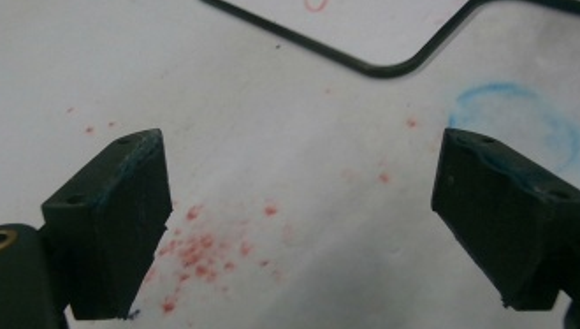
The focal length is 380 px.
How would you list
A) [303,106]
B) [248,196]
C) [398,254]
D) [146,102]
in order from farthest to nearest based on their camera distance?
1. [146,102]
2. [303,106]
3. [248,196]
4. [398,254]

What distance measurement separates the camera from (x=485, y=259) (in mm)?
88

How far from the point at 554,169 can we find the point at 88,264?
150mm

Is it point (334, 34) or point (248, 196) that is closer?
point (248, 196)

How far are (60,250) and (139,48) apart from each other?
0.593 feet

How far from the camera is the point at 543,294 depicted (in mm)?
77

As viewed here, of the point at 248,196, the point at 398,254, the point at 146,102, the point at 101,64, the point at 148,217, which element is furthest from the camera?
the point at 101,64

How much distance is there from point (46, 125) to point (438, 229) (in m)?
0.20

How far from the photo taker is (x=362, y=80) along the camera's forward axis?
17.9 centimetres

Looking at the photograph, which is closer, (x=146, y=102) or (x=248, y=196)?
(x=248, y=196)

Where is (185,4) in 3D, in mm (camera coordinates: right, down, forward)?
(-67, -101, 244)

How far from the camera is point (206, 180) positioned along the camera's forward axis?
0.16m

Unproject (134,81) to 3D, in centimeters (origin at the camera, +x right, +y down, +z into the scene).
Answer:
(-8.5, -4.5, 20.9)

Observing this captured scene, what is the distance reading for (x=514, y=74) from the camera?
0.17 metres

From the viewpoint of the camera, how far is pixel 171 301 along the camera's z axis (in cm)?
13.4

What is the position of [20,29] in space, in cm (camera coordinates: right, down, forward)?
(-19.0, -9.5, 26.6)

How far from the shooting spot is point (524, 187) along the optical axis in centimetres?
7.7

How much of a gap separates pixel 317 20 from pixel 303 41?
0.02 m

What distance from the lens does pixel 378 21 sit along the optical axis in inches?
7.66

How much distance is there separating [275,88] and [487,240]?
0.12m

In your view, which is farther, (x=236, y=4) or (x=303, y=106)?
(x=236, y=4)

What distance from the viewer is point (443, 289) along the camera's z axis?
4.76 inches

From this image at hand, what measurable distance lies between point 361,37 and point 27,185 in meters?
0.18
